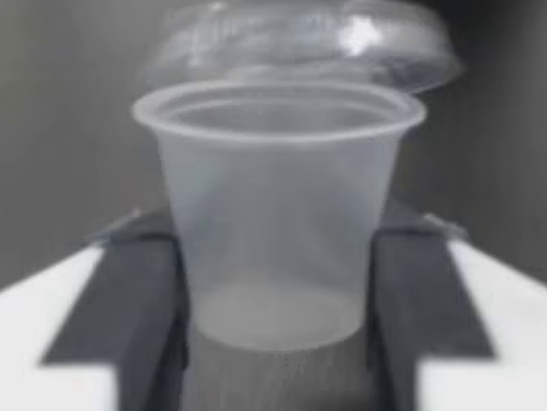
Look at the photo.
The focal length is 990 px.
Query: what depth is the surface at 163,6 at
Use centimeters. Round it.
Result: 50 cm
Query: How far into the scene is the surface at 2,199, counting from the camera? Use centimeters. Round it.
Result: 37 cm
Query: Find the distance between the surface at 532,163 and the camera. Use centimeters. Round it.
Result: 37 cm
Query: How much more distant from the viewpoint is the surface at 414,141 than the surface at 350,354? Use centimeters. Round it.
Result: 9 cm
